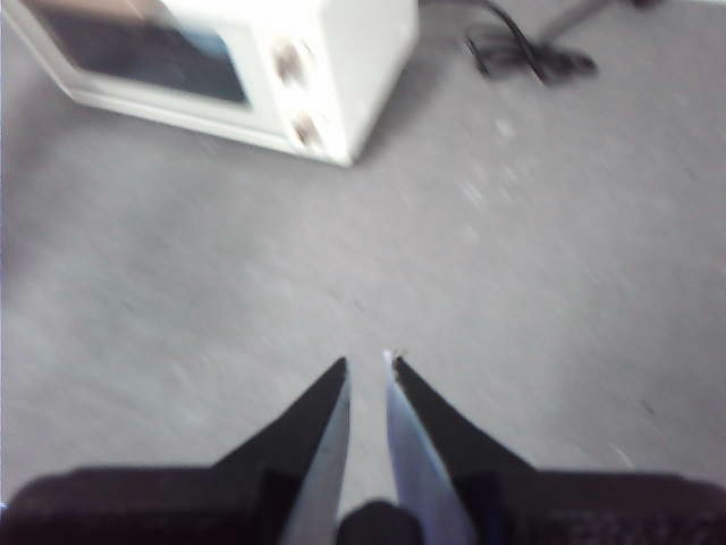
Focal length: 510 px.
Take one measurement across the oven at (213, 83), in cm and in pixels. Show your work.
Real size ~ 39.0 cm
Opposite edges: (56, 83), (394, 83)
Size in the image = 394 - 56 = 338 px
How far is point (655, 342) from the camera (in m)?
0.425
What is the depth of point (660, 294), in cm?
44.5
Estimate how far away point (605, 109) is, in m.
0.548
